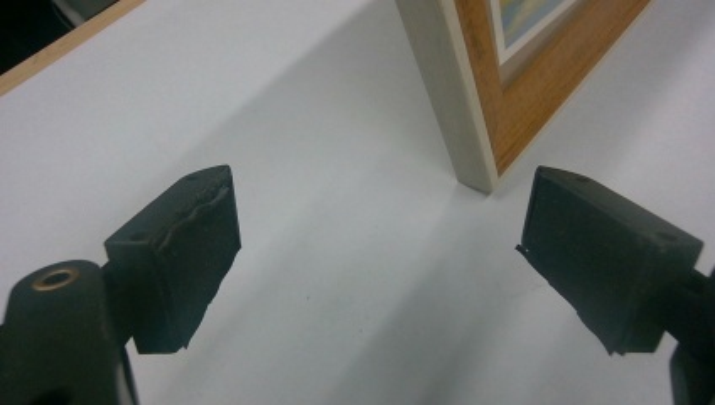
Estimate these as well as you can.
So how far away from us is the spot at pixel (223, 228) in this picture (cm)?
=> That's 8.8 cm.
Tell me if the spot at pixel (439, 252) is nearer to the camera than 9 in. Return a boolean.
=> true
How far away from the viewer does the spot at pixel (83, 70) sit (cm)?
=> Roughly 29.7 cm.
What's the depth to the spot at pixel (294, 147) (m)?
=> It's roughly 0.201 m from the lens.
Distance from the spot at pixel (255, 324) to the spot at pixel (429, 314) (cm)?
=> I get 7.2 cm.
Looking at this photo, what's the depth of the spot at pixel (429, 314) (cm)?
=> 14.1 cm or so.
